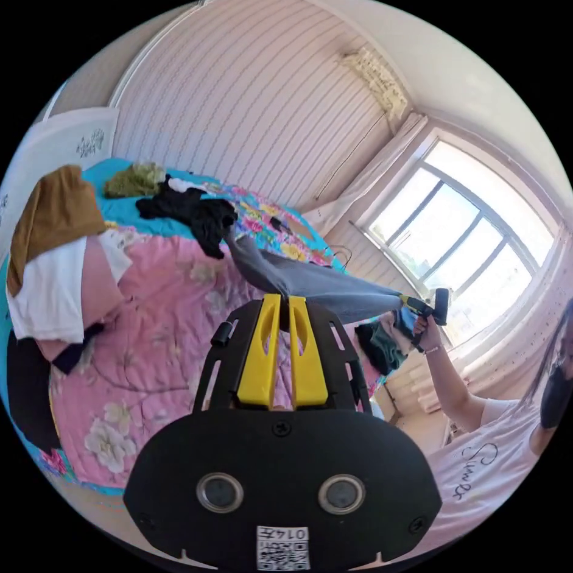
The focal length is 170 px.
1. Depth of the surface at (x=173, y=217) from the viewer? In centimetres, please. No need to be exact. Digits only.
70
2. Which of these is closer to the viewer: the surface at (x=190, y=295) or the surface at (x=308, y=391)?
surface at (x=308, y=391)
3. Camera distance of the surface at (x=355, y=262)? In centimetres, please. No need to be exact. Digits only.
203
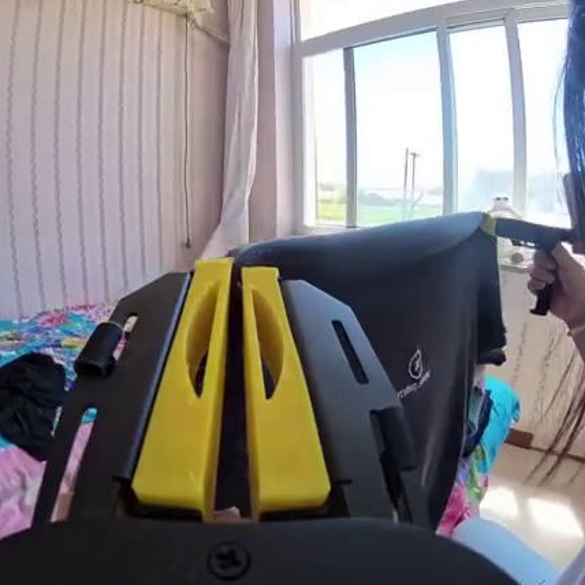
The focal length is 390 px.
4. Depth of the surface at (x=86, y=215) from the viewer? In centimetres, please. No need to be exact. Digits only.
190
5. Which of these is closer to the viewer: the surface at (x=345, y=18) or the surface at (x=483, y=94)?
surface at (x=483, y=94)
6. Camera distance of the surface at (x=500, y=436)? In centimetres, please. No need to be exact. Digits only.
103
